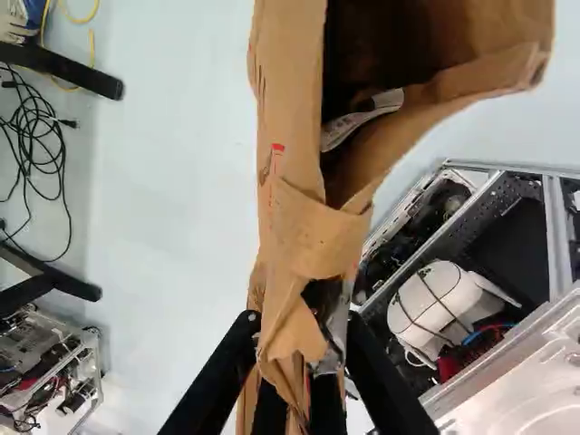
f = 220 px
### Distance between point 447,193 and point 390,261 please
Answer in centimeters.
24.7

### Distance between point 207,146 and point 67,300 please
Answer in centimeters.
108.0

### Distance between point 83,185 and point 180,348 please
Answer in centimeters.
82.9

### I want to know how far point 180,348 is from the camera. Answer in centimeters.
104.5

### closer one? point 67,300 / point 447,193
point 447,193

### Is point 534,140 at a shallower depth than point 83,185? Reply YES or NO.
YES.

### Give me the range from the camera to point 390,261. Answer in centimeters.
66.9

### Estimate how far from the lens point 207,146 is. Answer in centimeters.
73.2

